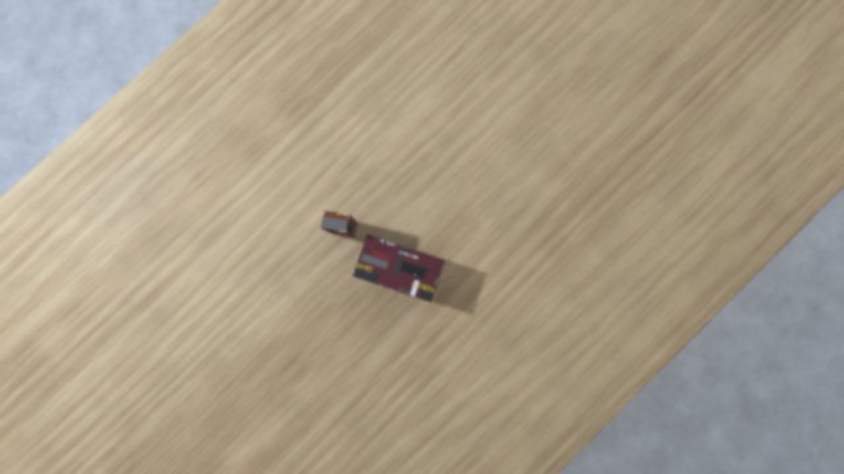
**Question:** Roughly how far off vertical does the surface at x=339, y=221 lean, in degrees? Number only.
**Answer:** 89

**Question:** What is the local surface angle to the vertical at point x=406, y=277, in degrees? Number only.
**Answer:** 90

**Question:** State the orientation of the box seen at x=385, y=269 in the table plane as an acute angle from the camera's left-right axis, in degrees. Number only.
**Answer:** 18

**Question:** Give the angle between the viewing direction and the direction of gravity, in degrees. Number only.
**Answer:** 5

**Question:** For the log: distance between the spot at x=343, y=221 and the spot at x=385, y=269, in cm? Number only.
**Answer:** 6

